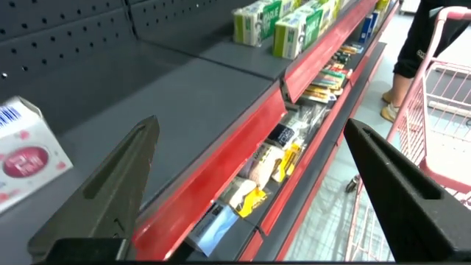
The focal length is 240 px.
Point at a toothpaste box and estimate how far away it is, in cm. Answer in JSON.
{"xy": [296, 29], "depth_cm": 33.7}
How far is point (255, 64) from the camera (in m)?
0.359
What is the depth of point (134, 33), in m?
0.460
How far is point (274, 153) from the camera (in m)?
0.689
